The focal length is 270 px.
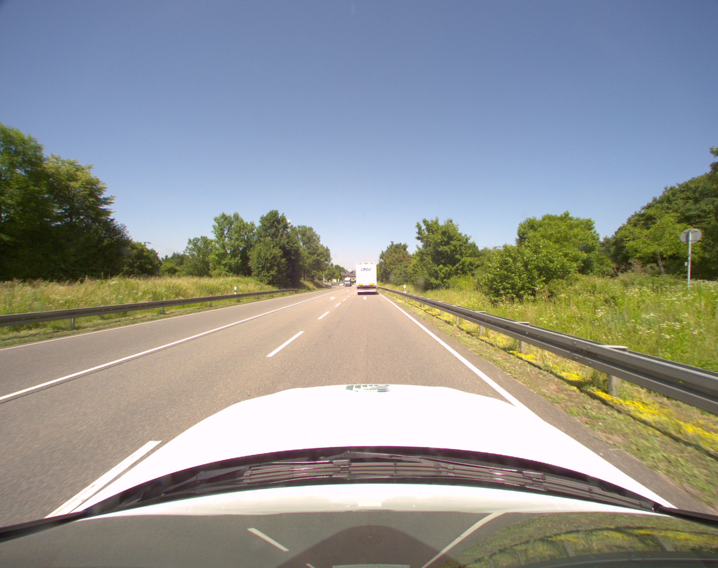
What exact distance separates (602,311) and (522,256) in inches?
196

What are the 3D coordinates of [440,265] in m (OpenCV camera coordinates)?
(7.34, -1.60, 25.94)

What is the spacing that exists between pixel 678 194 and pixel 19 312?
69.1m

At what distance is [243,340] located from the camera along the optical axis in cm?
733

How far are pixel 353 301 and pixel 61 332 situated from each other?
16.2 metres

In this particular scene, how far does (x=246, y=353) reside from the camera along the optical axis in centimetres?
589

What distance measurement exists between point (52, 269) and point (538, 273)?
31494 mm

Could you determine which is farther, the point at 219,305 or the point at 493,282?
the point at 219,305

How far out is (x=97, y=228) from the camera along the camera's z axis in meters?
23.2

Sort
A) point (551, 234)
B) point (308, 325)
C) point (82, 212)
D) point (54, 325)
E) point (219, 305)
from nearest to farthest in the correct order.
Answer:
point (308, 325), point (54, 325), point (219, 305), point (551, 234), point (82, 212)

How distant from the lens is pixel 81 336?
8357mm

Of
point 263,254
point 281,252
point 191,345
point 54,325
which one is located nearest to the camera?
point 191,345

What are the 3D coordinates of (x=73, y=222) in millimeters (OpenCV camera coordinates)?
(-24332, -4951, 22523)

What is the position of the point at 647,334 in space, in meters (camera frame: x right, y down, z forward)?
(5.73, 1.04, 5.43)

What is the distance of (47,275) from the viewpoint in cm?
1950

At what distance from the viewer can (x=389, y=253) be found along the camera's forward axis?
76.3 m

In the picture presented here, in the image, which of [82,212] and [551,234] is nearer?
[551,234]

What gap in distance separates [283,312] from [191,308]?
19.3 ft

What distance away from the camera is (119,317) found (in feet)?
41.2

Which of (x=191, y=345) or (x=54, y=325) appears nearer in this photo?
(x=191, y=345)

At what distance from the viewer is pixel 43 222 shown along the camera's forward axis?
1903 cm

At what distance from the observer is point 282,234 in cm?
4455

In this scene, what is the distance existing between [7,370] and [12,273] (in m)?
21.6
